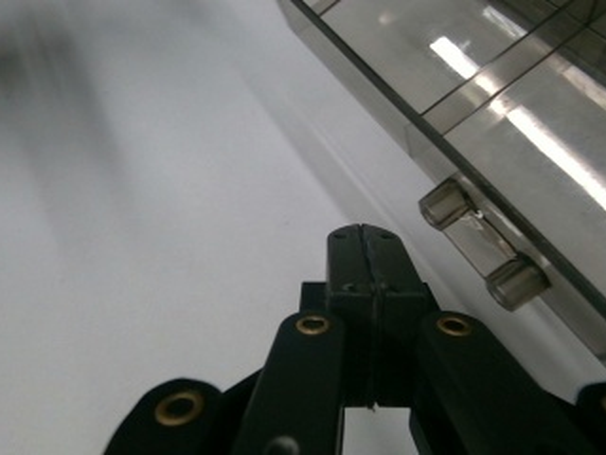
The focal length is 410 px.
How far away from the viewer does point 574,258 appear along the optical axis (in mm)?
128

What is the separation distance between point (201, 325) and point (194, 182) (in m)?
0.06

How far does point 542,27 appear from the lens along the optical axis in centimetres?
15.7

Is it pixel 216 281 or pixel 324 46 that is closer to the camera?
pixel 216 281

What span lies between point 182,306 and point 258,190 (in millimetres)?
55

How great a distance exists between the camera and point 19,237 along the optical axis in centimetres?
20.0

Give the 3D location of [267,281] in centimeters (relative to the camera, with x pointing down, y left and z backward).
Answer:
(2.0, 1.3, -15.5)

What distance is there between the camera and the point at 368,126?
16.9cm

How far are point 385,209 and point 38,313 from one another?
0.15 m

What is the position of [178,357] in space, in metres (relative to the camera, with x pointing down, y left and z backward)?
(0.048, 0.046, -0.153)

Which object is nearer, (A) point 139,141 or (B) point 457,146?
(B) point 457,146

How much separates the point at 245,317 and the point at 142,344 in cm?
4.3

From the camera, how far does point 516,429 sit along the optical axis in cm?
4.7

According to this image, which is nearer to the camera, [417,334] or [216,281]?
[417,334]

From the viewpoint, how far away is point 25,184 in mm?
213

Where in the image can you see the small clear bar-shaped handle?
(483, 247)

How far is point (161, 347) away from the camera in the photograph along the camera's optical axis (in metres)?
0.16

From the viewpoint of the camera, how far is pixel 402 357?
2.97 inches
